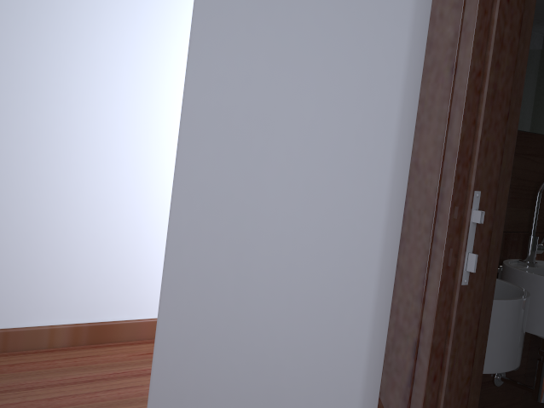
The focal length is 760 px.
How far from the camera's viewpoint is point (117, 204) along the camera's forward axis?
3.81 meters

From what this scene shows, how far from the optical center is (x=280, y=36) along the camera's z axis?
4.74ft

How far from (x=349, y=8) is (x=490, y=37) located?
318 mm

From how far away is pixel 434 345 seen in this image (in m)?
1.09

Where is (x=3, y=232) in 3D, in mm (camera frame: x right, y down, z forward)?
(-1233, 133, 3467)

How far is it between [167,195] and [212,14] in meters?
2.43

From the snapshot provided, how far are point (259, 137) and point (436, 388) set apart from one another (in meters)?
0.61

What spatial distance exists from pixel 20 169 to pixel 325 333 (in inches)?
99.0

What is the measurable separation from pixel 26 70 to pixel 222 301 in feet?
7.44

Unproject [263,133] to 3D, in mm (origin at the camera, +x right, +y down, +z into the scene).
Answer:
(-16, -138, 1473)

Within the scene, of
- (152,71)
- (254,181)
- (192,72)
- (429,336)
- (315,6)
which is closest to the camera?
(429,336)

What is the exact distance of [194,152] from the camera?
1.66m

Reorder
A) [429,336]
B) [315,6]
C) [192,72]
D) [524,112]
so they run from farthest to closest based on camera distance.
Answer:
[524,112]
[192,72]
[315,6]
[429,336]

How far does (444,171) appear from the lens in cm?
108

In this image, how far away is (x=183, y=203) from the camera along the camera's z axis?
1.69 meters

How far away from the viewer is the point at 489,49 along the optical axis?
106 centimetres

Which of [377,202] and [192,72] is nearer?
[377,202]

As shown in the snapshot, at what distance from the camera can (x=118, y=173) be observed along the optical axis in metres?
3.79

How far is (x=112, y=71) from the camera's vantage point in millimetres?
3682

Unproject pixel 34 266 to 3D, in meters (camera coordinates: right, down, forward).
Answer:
(-1.13, 0.29, 3.59)

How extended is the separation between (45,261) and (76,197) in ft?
1.11

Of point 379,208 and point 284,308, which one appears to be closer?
point 379,208
